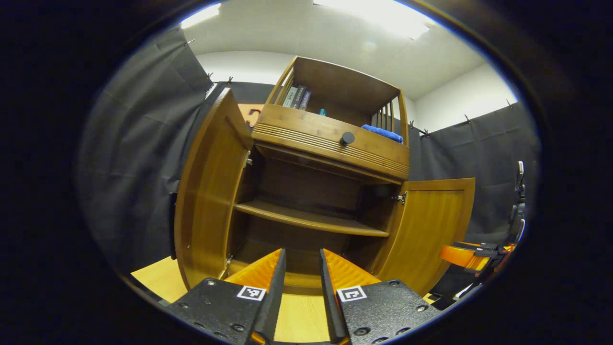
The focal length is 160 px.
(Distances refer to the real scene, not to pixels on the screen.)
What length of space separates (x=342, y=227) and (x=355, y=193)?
38.3cm

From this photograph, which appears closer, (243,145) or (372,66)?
(243,145)

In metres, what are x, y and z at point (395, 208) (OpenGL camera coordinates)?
(0.321, -0.135, -0.469)

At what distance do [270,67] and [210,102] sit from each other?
657 mm

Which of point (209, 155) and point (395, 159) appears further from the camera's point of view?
point (395, 159)

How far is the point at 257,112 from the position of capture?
94.5 centimetres

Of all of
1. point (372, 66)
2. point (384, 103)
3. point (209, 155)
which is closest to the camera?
point (209, 155)

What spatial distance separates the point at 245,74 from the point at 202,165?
135.5 cm

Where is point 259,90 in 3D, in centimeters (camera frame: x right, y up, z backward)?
(-36.0, 73.5, -97.8)

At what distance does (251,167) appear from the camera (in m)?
0.496

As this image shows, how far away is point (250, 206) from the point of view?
0.489 meters

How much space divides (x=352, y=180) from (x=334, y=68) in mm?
688

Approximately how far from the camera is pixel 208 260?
0.722ft

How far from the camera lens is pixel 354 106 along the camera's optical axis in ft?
2.734

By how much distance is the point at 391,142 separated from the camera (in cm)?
46.4

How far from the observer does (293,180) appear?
2.548 feet

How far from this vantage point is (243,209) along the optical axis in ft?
1.362

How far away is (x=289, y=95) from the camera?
0.643 meters

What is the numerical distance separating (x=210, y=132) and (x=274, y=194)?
0.621 m

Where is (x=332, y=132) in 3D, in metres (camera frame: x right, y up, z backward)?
(0.081, 0.146, -0.451)

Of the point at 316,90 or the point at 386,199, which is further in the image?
the point at 316,90

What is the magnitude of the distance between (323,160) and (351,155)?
0.287 feet

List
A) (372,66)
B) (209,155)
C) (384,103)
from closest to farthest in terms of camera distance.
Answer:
(209,155)
(384,103)
(372,66)
